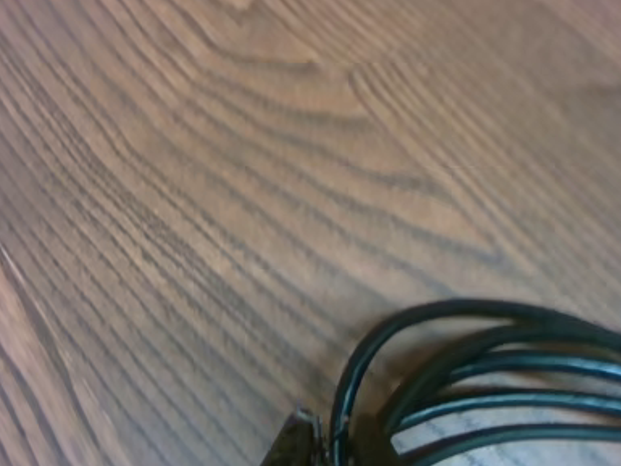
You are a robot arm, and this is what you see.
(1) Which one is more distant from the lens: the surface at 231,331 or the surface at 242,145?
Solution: The surface at 242,145
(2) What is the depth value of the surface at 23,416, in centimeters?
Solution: 14.7 centimeters
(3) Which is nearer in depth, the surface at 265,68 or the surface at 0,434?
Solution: The surface at 0,434
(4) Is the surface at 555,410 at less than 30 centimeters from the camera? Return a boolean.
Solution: True
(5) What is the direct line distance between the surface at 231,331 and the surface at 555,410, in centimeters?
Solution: 9.5 centimeters
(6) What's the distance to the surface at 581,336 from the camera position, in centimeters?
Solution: 14.4 centimeters
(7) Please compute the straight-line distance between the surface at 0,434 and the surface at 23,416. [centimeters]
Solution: 0.7 centimeters
